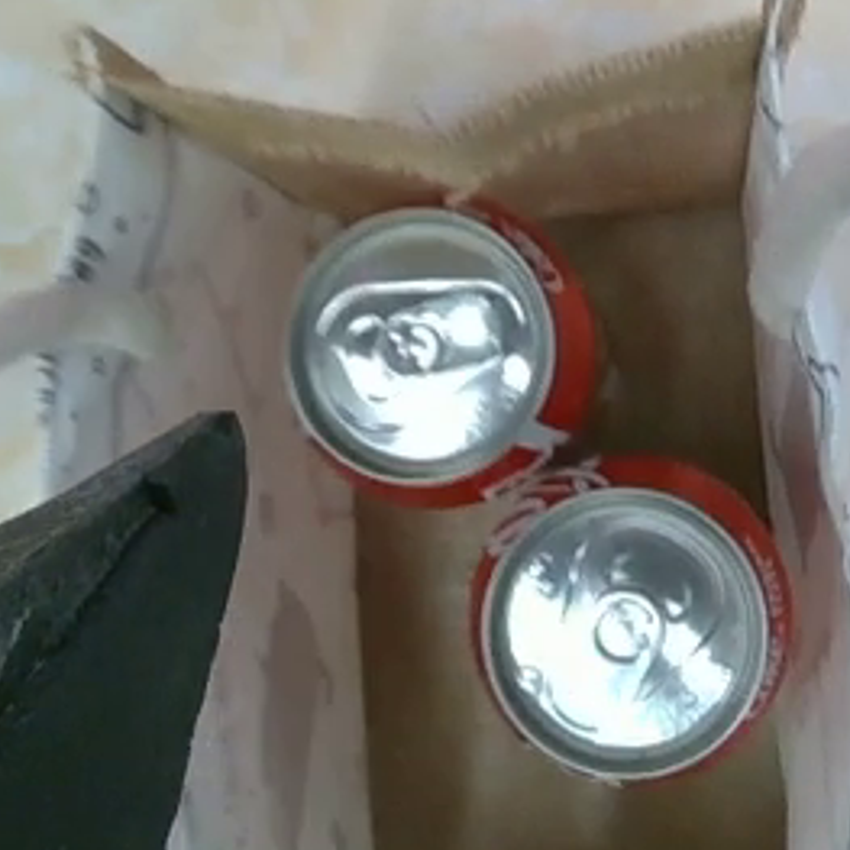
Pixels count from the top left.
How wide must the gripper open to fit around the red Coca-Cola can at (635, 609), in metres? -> 0.06 m
